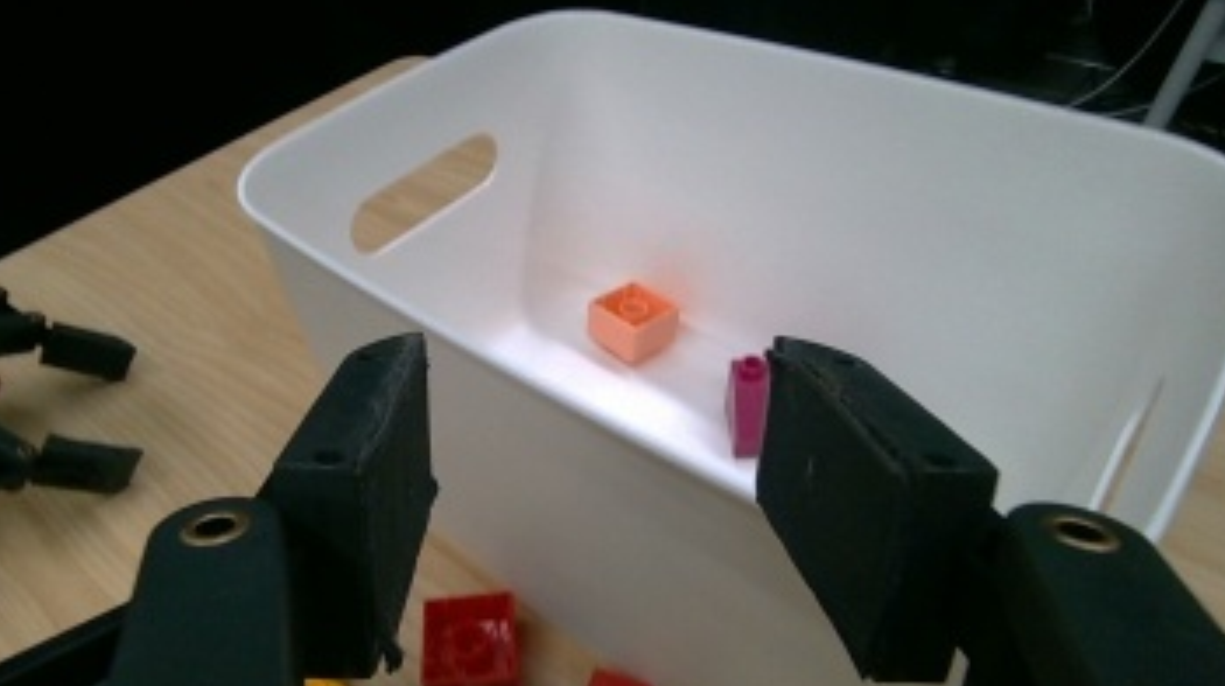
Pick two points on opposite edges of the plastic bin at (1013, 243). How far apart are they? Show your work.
Physical span ≈ 22.2 cm
Edge pixels: (646, 676), (794, 49)
Span in pixels = √((794 − 646)² + (676 − 49)²) = 644 px
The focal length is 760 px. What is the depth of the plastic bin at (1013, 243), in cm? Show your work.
Depth = focal length × physical span ÷ span in pixels = 760 × 22.2 ÷ 644 = 26.2 cm
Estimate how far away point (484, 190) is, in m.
0.341
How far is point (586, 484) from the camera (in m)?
0.179
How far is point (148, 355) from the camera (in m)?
0.417
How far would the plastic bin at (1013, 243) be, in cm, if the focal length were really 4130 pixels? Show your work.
Depth = focal length × physical span ÷ span in pixels = 4130 × 22.2 ÷ 644 = 142.4 cm
